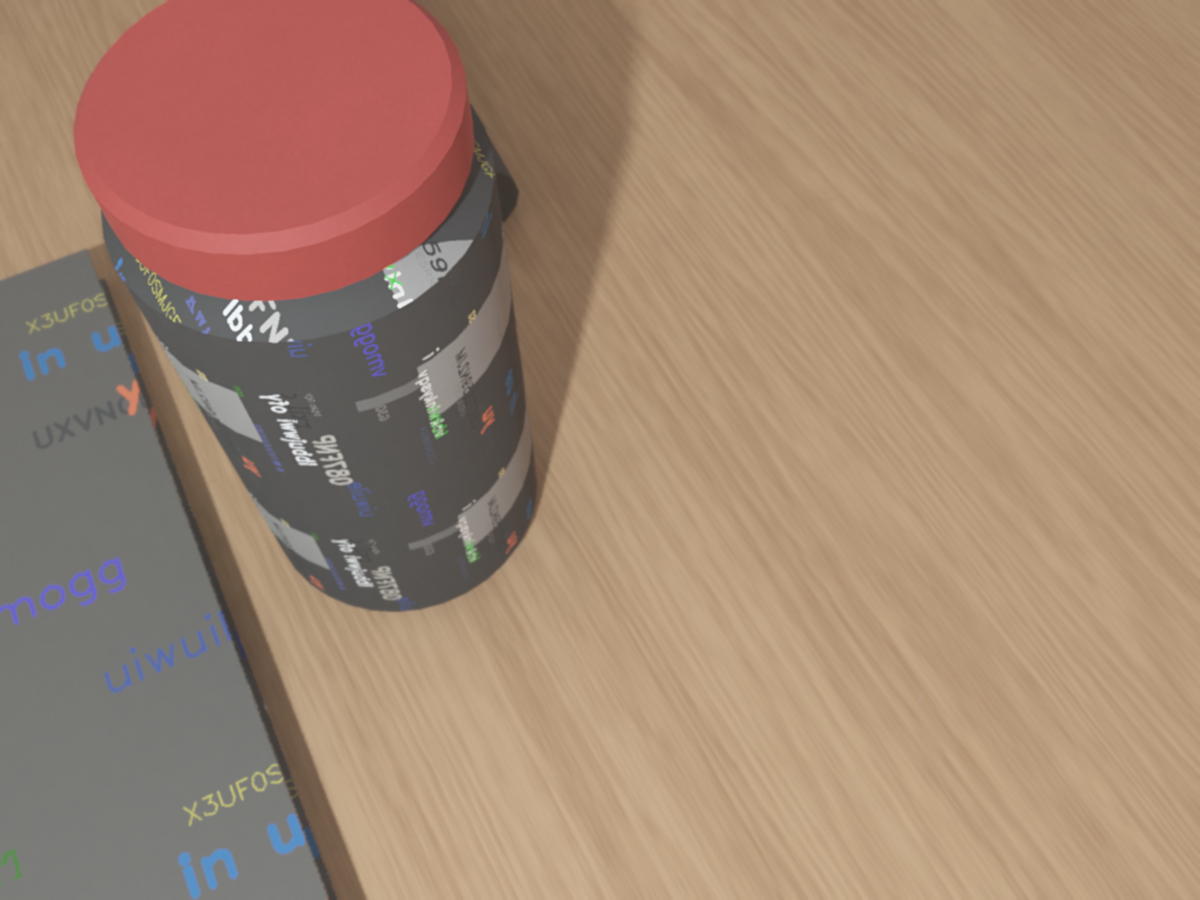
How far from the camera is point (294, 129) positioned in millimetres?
179

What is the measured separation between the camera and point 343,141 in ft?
0.583

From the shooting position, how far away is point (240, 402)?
203 millimetres

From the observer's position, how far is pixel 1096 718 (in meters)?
0.271

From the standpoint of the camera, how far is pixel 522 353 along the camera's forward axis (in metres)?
0.323

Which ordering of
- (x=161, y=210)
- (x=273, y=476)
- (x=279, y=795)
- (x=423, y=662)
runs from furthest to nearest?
(x=423, y=662) → (x=279, y=795) → (x=273, y=476) → (x=161, y=210)

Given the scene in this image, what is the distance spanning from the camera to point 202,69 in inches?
7.31

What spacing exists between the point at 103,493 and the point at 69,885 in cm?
9.1

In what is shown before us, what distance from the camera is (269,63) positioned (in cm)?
18.6

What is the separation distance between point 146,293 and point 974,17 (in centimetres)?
29.7

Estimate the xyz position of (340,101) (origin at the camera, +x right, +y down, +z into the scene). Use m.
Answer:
(-0.039, -0.053, 0.182)

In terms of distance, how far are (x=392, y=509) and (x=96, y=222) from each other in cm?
17.3

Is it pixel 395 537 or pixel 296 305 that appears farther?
pixel 395 537

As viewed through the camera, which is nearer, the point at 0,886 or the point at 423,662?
the point at 0,886

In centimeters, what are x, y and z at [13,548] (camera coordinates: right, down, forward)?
(-13.8, 2.3, 28.2)

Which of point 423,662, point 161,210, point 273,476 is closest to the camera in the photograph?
point 161,210

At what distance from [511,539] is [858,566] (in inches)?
3.32

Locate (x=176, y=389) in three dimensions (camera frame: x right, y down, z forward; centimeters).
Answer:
(-11.3, -1.6, 32.0)

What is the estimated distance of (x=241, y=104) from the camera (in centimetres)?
18.2

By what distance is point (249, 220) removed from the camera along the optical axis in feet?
0.559

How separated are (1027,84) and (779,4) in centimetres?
8.3

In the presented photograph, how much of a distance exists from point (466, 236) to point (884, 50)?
23.4 cm
